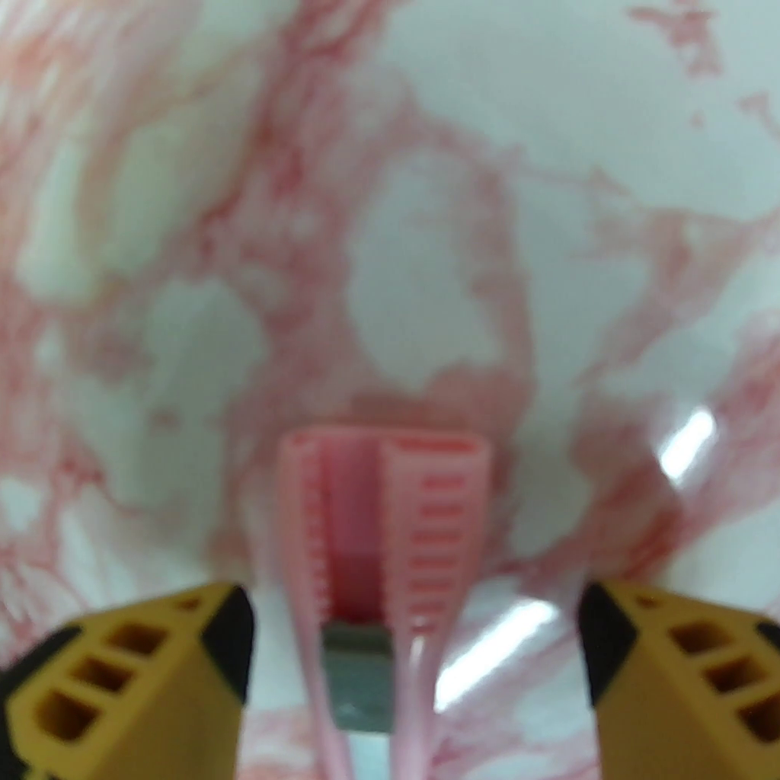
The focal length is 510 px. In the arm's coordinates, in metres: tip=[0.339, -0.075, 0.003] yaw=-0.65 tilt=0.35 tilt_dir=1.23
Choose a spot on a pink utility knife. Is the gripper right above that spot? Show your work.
Pink utility knife: pixel (385, 510)
Spot straight below the gripper: (428, 617)
Offset right in the image ≈ -0.006 m
Offset up in the image ≈ 0.027 m
Image right, in the arm's axes = (cos(yaw), sin(yaw)) = (cos(-0.65), sin(-0.65)) = (0.796, -0.605)
Image up, in the arm's axes = (-sin(yaw), cos(yaw)) = (0.605, 0.796)
Move = offset right × image right + offset up × image up = -0.006 × (0.796, -0.605) + 0.027 × (0.605, 0.796) = (0.012, 0.025) m
Target = tip + move = (0.339, -0.075) + (0.012, 0.025) = (0.351, -0.050) m
Distance to move = √(0.012² + 0.025²) = 0.028 m
Lined up (within 0.02 m)? 0.028 ≥ 0.02, so no
